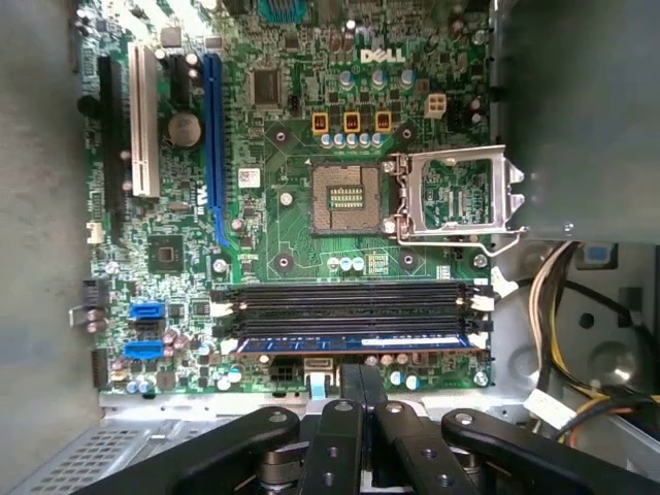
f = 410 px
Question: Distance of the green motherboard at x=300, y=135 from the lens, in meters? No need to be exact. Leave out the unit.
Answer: 0.24

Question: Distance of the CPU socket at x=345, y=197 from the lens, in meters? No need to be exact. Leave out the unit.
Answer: 0.24

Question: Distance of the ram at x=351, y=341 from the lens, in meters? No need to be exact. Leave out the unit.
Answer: 0.23

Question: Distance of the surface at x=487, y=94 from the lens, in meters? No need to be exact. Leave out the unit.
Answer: 0.24

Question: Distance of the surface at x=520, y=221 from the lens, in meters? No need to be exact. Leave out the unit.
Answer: 0.22

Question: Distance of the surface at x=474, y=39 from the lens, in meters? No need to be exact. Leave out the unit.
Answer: 0.24

